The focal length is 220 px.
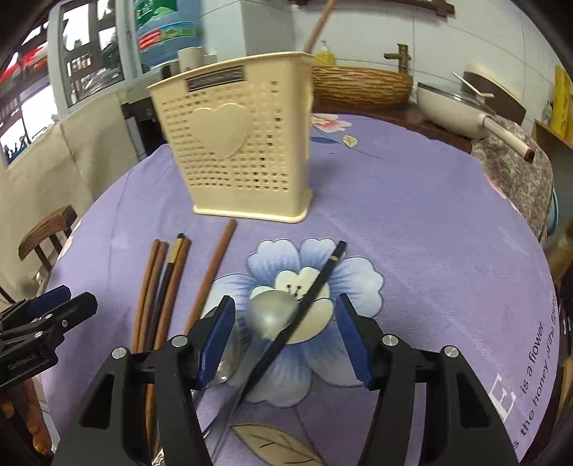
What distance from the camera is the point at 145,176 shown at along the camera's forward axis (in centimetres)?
33.9

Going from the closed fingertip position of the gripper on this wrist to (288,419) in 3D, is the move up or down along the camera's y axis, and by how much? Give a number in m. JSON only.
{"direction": "down", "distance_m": 0.068}

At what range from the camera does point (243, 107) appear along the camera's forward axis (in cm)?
14.1

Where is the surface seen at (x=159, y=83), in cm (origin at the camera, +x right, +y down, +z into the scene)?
(-10.9, -13.6, 12.8)

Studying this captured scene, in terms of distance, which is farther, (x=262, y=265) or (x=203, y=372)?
(x=262, y=265)

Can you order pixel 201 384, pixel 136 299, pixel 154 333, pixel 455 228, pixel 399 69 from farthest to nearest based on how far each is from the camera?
pixel 399 69
pixel 455 228
pixel 136 299
pixel 154 333
pixel 201 384

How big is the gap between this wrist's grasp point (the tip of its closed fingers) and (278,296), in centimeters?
3.3

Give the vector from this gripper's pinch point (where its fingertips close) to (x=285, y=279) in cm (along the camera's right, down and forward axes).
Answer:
(-0.2, -0.7, 4.3)

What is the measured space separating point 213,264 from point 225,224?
0.054 m

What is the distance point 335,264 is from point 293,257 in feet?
0.119

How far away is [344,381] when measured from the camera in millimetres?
112

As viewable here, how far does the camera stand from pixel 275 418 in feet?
0.326

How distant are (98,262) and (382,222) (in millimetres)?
332

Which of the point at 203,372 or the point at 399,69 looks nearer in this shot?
the point at 203,372

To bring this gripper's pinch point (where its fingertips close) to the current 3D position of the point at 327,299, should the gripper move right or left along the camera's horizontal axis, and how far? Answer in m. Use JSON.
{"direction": "right", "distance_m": 0.029}

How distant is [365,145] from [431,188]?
0.494 ft

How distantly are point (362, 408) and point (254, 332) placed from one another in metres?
0.089

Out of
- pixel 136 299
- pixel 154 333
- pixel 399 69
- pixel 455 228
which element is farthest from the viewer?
pixel 399 69

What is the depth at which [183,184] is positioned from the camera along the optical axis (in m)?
0.295

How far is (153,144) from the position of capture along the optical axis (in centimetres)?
81.6

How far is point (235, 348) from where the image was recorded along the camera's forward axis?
13.4 cm

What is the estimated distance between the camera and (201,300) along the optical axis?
0.522ft

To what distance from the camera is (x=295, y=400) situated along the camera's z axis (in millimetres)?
107

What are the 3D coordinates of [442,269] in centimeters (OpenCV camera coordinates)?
(13.6, 2.4, 15.6)

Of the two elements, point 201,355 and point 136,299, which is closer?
point 201,355

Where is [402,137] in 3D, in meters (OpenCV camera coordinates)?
(0.238, -0.214, 0.369)

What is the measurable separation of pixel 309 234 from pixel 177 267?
0.126 m
